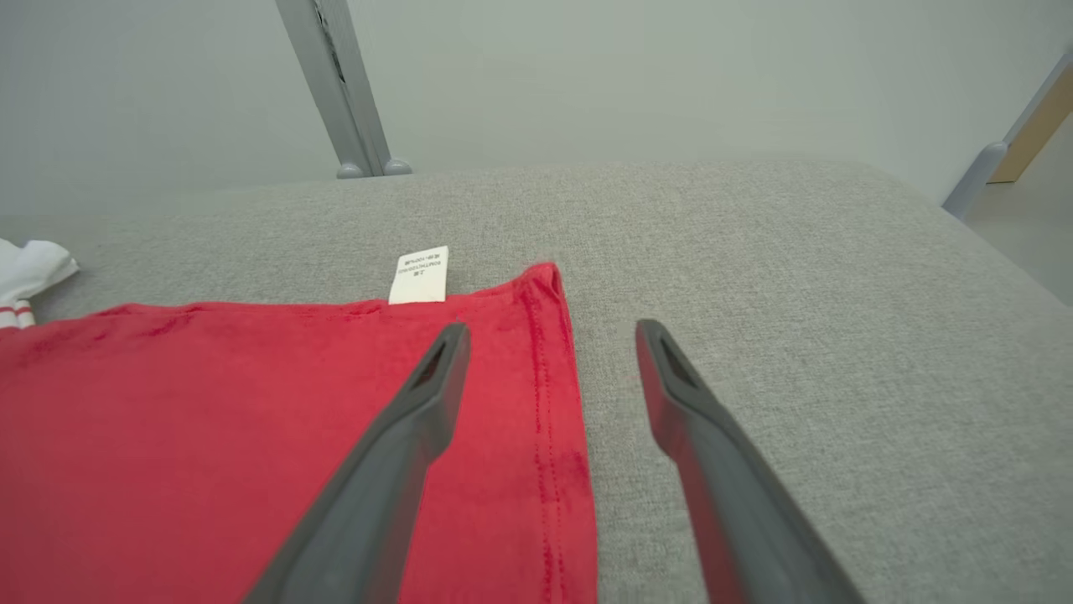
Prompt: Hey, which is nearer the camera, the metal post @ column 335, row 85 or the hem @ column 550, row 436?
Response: the hem

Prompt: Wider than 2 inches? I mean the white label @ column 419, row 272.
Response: nope

